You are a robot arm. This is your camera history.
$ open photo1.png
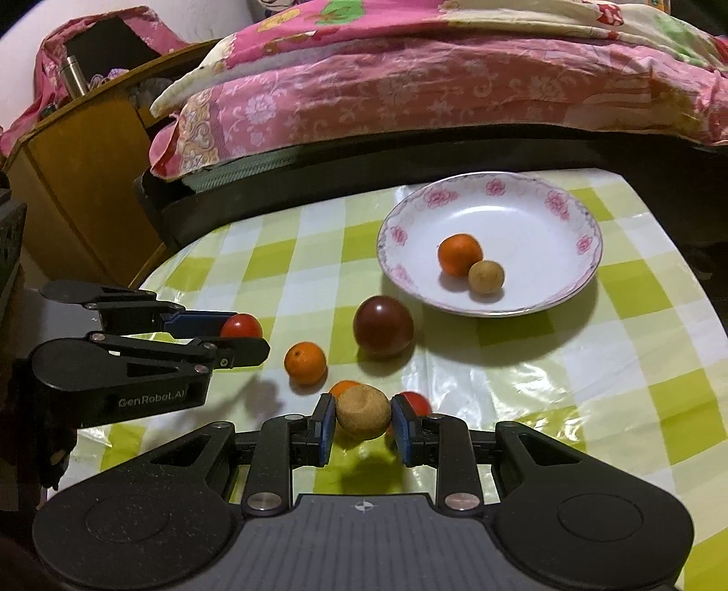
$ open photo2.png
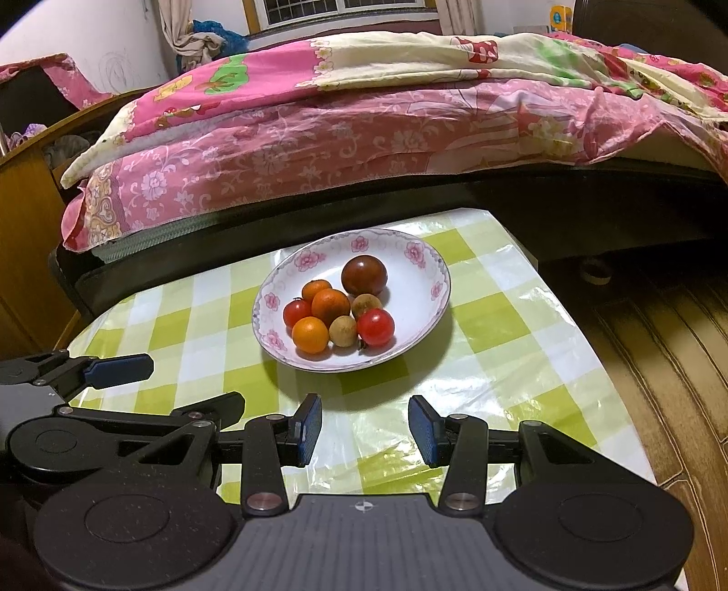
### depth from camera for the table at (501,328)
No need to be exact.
around 28 cm

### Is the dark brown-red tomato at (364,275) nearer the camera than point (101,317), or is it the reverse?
the dark brown-red tomato at (364,275)

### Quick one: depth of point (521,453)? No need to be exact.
around 8 cm

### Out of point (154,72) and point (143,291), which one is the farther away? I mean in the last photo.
point (154,72)

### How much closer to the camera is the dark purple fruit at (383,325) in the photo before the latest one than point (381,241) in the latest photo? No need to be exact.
14 cm

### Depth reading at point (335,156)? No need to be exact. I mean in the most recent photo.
around 36 cm

